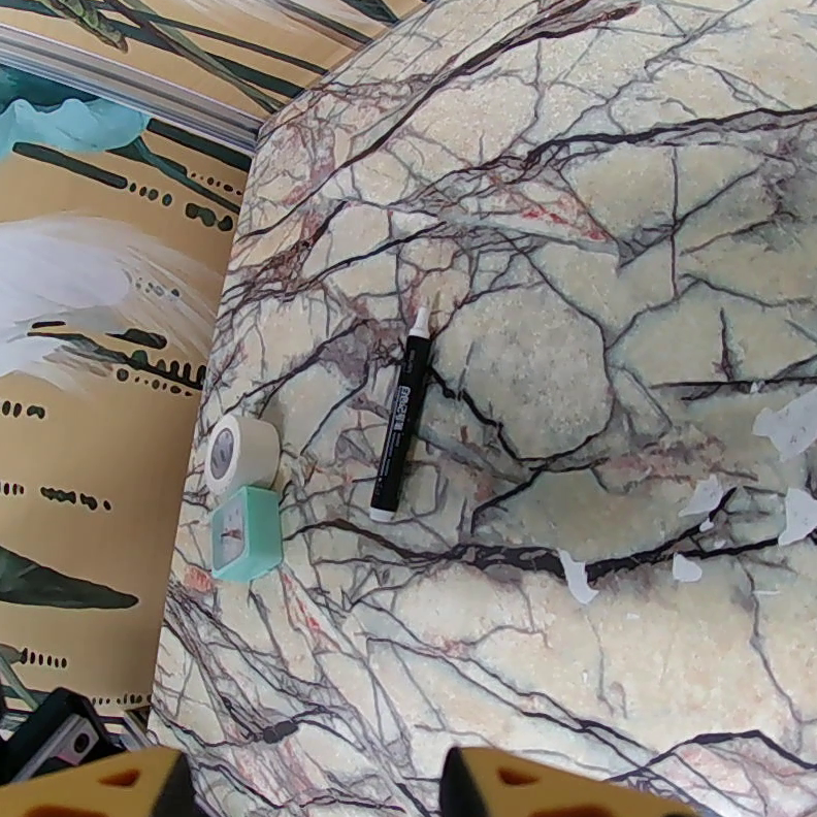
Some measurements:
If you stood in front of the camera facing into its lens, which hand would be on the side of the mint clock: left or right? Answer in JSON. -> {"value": "right"}
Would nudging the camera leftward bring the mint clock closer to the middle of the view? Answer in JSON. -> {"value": "yes"}
